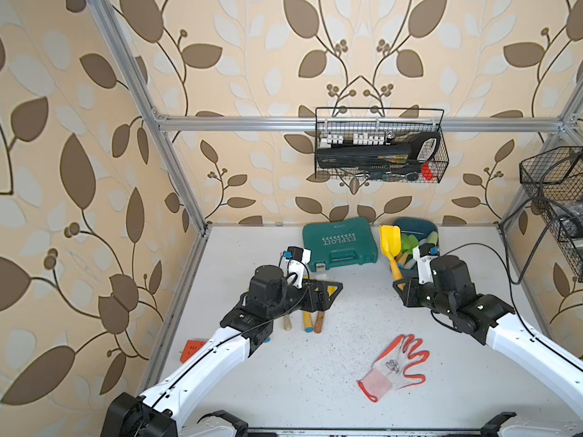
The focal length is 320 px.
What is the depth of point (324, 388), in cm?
85.3
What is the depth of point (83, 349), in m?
0.70
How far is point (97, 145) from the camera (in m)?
0.74
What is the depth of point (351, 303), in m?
1.02
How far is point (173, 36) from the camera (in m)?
0.79
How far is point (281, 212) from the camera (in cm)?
123.0
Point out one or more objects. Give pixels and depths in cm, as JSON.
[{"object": "red white work glove", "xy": [387, 374], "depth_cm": 86.1}]
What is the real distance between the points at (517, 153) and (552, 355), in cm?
75.8
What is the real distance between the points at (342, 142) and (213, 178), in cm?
50.6
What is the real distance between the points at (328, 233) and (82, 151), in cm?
70.4
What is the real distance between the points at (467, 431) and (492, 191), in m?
0.79
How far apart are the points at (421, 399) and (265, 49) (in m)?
0.98
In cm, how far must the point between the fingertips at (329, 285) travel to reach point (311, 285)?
10.7
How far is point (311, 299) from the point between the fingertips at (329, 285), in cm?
11.1
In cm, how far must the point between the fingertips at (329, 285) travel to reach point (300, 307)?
11.5
